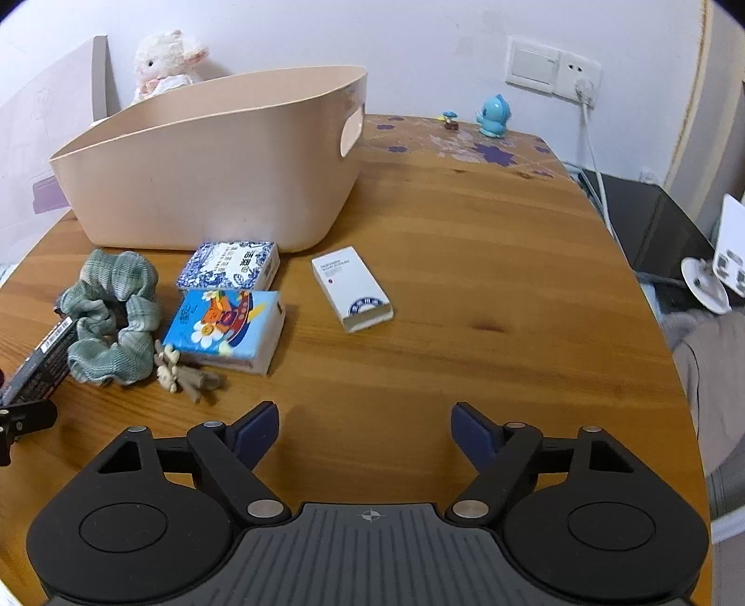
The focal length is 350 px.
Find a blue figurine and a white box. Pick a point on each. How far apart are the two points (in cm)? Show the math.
Blue figurine: at (495, 114), depth ≈ 43.6 cm
White box: at (358, 299), depth ≈ 20.7 cm
Gap in the image plane ≈ 36.6 cm
Depth gap = 43.6 - 20.7 = 22.9 cm
Total distance = sqrt(gap in the image plane^2 + depth gap^2) = sqrt(36.6^2 + 22.9^2) = 43.2 cm
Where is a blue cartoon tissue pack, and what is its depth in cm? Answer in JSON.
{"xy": [231, 329], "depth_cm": 18.2}
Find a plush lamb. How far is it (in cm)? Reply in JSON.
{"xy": [159, 64], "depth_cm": 36.5}
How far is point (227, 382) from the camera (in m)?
0.19
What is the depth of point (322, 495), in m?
0.15
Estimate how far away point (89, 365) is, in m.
0.15
